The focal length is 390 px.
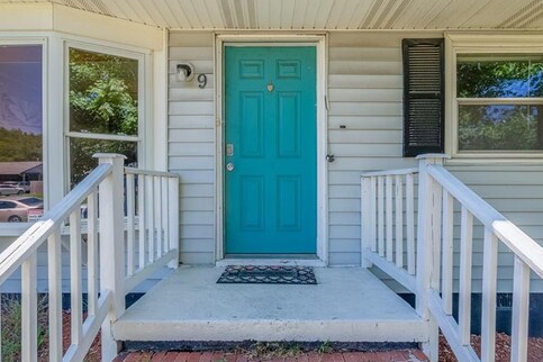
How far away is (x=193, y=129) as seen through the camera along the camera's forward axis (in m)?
3.38

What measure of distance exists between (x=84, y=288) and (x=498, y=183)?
3587mm

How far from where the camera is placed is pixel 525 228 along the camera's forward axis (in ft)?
11.0

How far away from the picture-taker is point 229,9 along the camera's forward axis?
294 centimetres

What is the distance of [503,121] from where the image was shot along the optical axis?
343cm

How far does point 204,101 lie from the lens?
11.1 feet

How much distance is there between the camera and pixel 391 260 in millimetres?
2673

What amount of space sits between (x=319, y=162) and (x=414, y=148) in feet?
2.63

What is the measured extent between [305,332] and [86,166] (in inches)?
87.9

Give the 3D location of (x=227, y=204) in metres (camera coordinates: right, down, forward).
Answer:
(-0.39, 0.21, 3.47)

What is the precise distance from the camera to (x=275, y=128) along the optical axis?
135 inches

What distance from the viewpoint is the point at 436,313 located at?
1956mm

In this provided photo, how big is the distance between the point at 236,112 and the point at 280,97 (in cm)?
41

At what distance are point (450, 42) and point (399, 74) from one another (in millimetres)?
511

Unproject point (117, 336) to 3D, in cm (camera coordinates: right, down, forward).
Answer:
(-82, 83, 205)

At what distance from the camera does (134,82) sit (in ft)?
11.0

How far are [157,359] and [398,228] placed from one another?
1635mm

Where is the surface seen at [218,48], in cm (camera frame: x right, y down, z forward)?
(-46, -115, 340)
